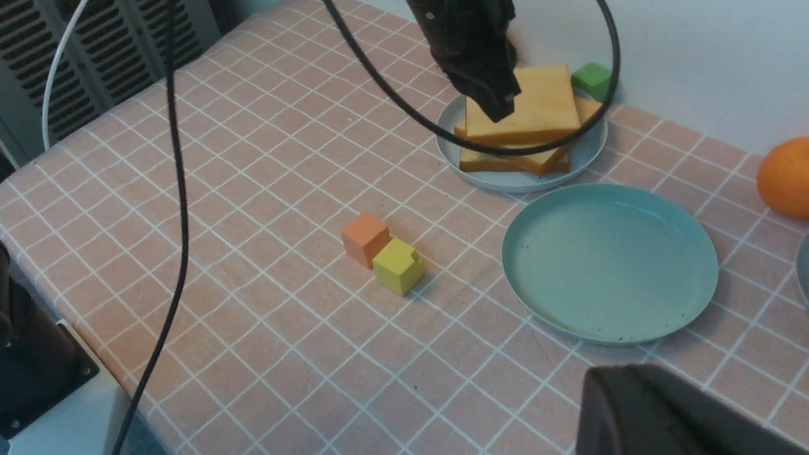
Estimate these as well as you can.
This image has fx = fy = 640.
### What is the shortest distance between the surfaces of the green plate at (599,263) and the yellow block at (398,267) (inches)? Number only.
3.0

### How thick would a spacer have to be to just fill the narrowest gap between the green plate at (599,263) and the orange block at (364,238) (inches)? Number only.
4.3

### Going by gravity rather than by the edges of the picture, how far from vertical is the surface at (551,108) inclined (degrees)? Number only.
89

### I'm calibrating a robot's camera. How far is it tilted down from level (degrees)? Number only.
47

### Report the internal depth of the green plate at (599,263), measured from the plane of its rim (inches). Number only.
0.6

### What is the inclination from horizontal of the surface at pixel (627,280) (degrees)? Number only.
0

